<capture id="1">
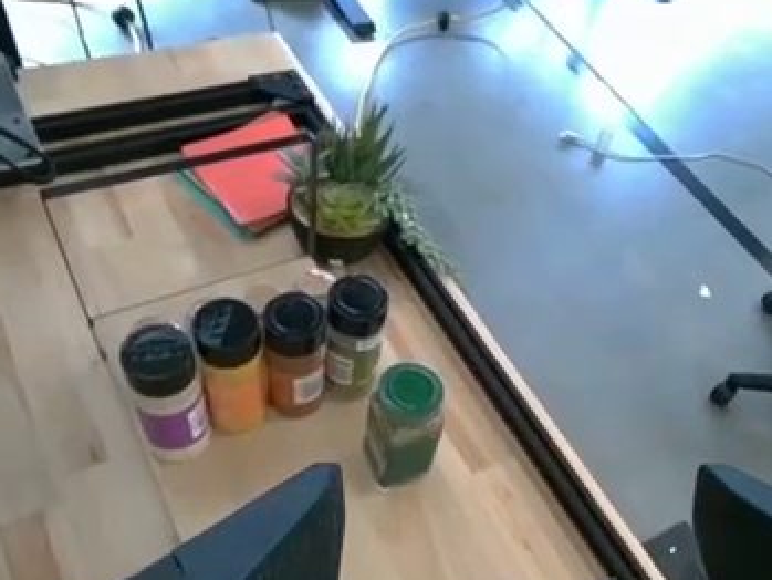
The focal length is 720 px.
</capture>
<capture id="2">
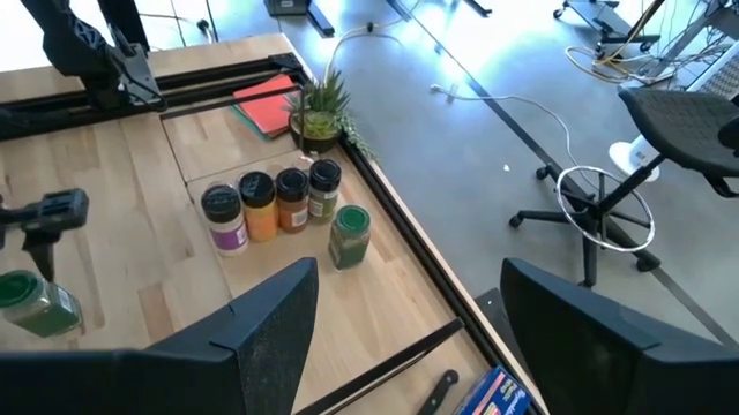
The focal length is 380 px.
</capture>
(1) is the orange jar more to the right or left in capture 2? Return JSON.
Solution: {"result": "left"}
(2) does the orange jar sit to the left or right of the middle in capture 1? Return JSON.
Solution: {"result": "left"}
